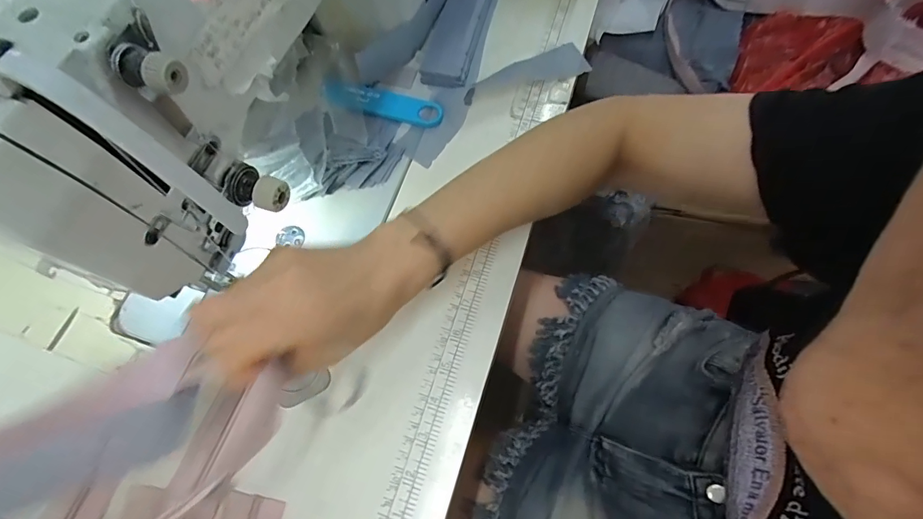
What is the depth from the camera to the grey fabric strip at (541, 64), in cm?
43.7
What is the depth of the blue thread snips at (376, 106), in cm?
42.8
